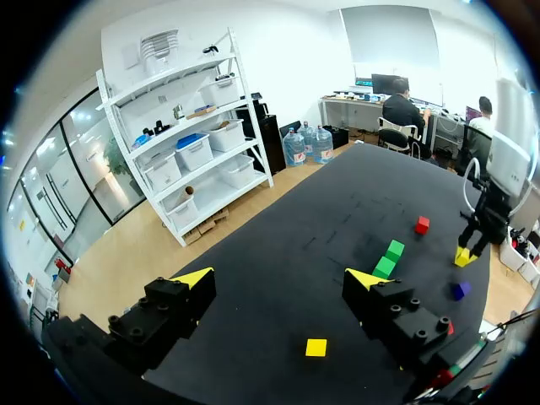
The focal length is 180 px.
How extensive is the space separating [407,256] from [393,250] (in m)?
0.087

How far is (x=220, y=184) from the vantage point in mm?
1839

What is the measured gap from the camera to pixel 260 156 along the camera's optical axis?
181.3 centimetres

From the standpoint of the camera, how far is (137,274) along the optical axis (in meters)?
1.295

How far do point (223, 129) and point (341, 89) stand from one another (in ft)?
8.466

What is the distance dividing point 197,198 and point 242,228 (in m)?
1.432

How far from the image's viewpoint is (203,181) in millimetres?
1834

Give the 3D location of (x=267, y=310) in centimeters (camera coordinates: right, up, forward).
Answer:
(-2.0, -19.8, 29.7)

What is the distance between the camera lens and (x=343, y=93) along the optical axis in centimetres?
233.7

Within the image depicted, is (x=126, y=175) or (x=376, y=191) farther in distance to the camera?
(x=126, y=175)

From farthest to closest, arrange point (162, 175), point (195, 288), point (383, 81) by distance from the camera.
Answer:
point (383, 81)
point (162, 175)
point (195, 288)

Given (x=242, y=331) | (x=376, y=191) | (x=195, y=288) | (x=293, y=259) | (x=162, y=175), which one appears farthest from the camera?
(x=162, y=175)

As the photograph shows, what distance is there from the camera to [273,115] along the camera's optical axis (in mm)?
1778

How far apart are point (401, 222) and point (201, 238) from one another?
1.593 m

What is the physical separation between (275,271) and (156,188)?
126.5 centimetres

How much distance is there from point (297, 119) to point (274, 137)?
82.9 cm

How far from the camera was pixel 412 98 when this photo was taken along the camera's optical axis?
1.568 meters

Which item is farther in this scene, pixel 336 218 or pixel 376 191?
pixel 376 191

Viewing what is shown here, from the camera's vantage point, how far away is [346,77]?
2519mm

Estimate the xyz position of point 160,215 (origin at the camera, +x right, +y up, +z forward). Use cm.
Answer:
(-97.3, -7.8, 124.1)

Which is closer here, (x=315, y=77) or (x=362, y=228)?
(x=362, y=228)

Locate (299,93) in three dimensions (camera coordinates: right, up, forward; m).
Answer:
(0.309, 1.672, 2.237)

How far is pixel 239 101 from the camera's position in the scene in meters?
1.303
